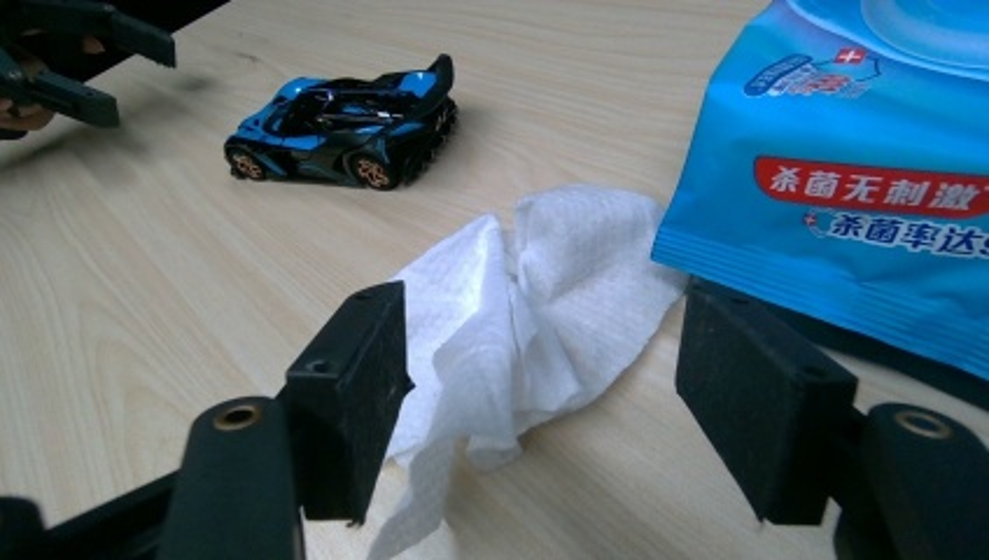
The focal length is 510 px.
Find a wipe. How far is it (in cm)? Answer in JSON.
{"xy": [829, 206], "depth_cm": 12.4}
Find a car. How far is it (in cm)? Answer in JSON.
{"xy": [344, 131], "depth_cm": 24.5}
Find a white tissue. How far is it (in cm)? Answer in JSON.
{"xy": [532, 311], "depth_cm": 16.1}
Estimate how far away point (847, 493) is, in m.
0.063
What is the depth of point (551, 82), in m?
0.277
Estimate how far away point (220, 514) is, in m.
0.048
